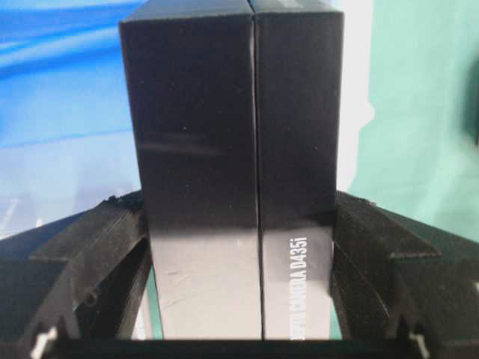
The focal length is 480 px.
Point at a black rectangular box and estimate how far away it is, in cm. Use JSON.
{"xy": [188, 56], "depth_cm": 10.6}
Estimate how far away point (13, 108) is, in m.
0.379
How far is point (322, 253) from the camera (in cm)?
13.5
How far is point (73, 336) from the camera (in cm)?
10.1
